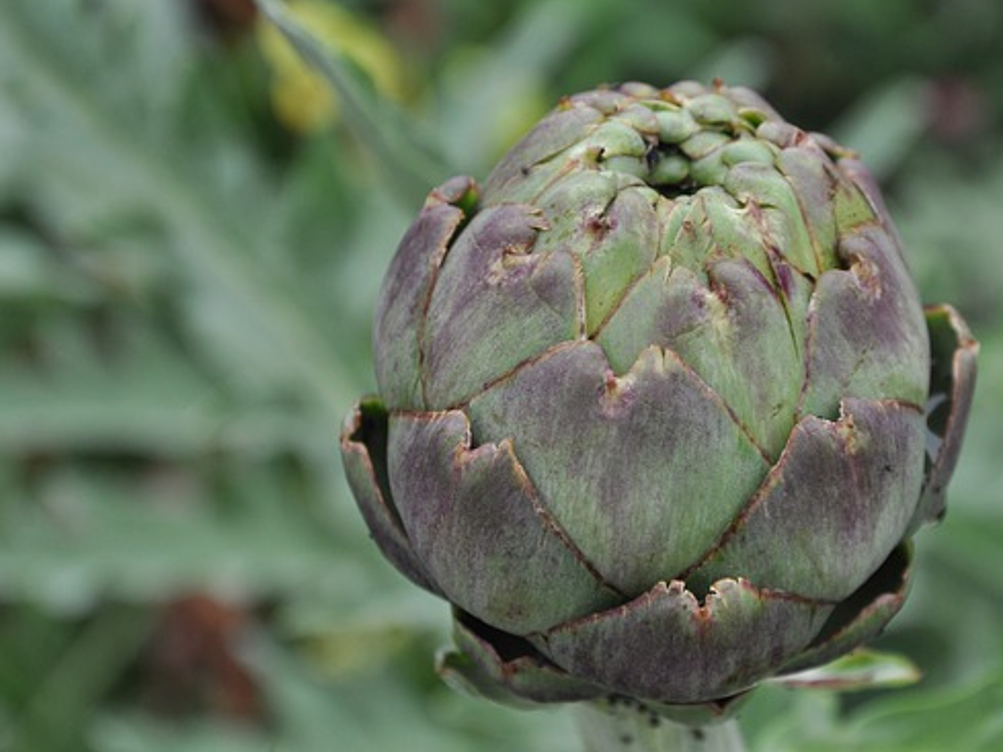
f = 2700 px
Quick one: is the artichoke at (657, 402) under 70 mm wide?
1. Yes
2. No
2.
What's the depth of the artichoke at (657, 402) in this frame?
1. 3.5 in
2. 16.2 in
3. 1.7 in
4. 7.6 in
2.
